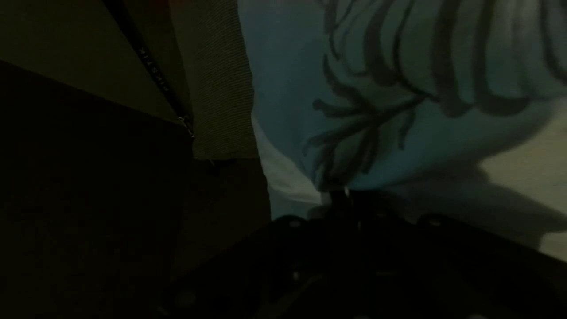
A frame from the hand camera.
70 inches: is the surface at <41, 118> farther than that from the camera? No
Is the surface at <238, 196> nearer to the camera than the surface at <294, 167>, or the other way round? The surface at <294, 167>
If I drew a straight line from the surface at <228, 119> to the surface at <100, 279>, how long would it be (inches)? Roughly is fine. Around 27 inches
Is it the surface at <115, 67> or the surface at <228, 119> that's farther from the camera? The surface at <115, 67>
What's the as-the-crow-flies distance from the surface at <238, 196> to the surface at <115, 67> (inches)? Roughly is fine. Around 21 inches
